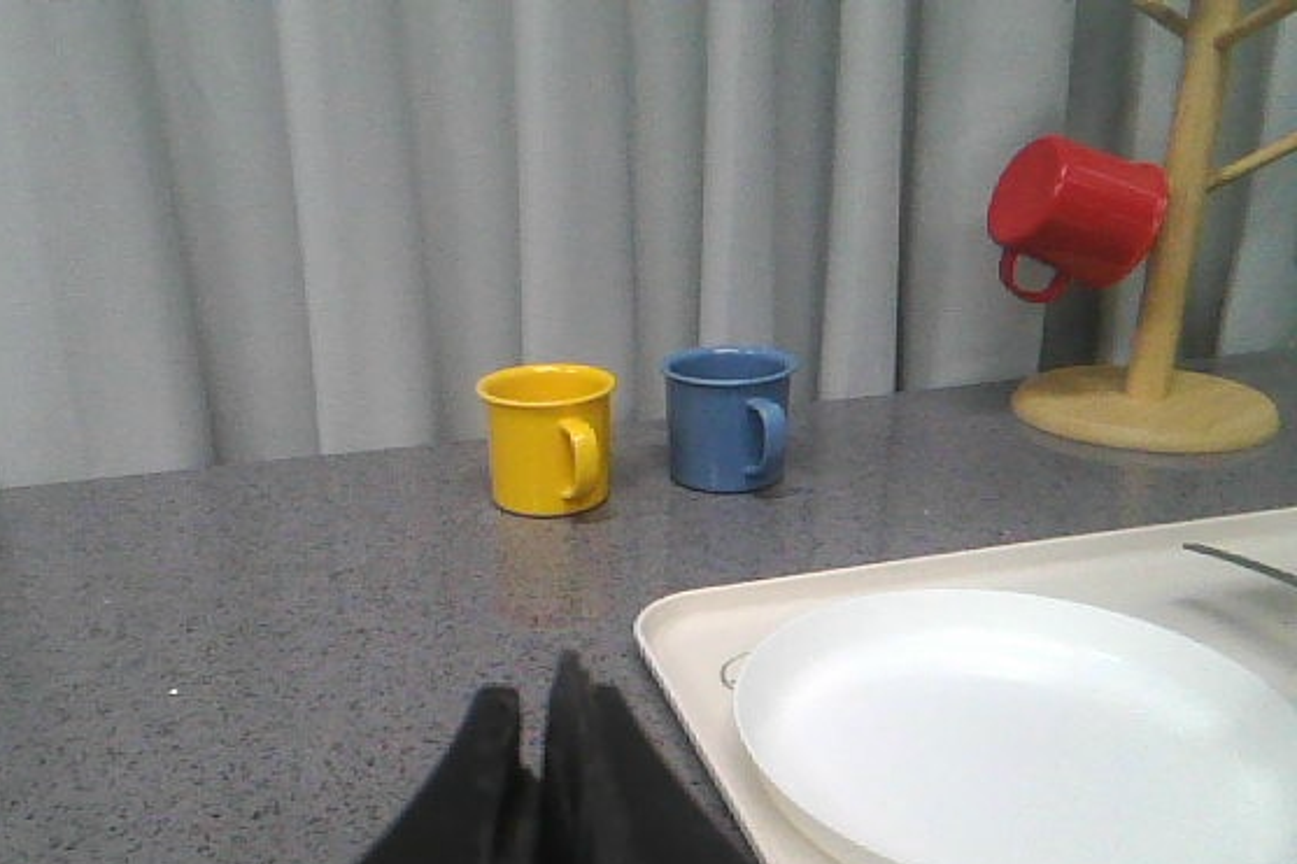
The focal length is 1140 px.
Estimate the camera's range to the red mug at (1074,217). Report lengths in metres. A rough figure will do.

The distance from the camera to the red mug at (1074,217) is 0.66 m.

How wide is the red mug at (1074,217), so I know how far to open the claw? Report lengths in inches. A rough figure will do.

To fit around the red mug at (1074,217), the fingers should spread 4 in.

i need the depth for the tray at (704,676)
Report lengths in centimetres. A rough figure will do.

From the viewpoint of this photo, the tray at (704,676) is 46 cm away.

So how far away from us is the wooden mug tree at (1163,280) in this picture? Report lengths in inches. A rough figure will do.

Looking through the camera, the wooden mug tree at (1163,280) is about 28 in away.

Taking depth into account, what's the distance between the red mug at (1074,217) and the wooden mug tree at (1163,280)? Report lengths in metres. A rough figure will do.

Straight-line distance, the red mug at (1074,217) to the wooden mug tree at (1163,280): 0.10 m.

